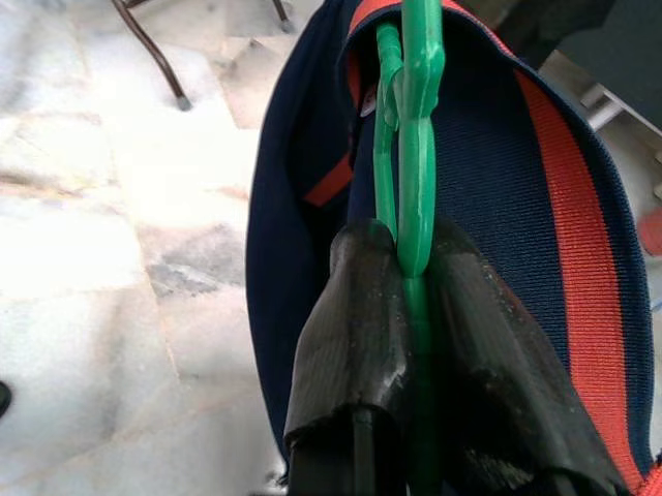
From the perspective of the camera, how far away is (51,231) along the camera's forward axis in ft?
2.54

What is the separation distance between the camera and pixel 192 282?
0.80 metres

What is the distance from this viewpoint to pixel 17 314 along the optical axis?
2.271ft

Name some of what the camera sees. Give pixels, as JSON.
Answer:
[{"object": "green hanger", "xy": [415, 134]}]

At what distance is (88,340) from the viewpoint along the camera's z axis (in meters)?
0.70

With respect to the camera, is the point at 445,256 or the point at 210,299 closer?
the point at 445,256

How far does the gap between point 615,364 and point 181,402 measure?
28.49 inches

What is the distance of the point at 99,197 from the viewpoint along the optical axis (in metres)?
0.83

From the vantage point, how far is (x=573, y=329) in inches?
4.11

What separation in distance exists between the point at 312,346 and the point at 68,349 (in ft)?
2.56

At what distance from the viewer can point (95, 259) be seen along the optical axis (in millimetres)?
769

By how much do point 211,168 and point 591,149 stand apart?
90.3 cm

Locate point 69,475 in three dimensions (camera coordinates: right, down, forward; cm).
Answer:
(-38.5, 34.4, 61.8)

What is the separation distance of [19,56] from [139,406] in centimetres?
81.3

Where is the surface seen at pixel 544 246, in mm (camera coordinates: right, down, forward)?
(56, 0, 108)

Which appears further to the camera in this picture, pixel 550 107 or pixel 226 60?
pixel 226 60

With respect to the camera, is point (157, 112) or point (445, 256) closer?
point (445, 256)

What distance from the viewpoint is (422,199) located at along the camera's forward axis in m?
0.07
